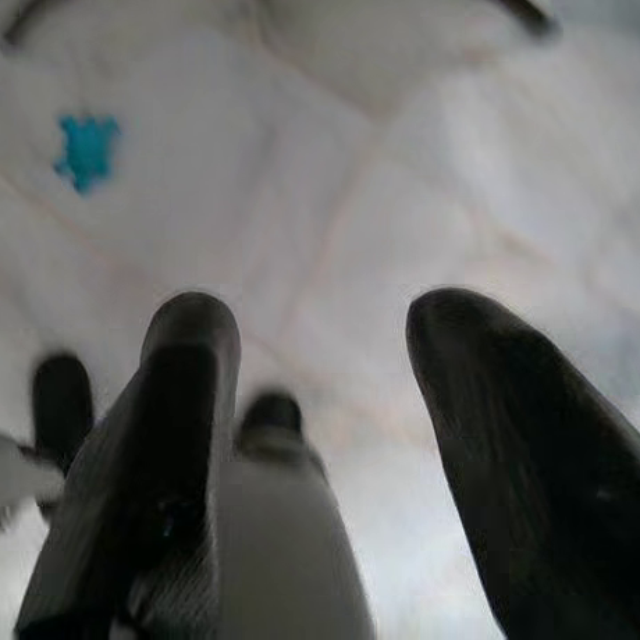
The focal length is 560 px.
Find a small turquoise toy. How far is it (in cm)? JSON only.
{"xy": [85, 163], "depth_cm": 65.1}
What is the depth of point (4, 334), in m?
0.66
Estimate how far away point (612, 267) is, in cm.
61.5
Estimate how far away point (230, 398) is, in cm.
9.0
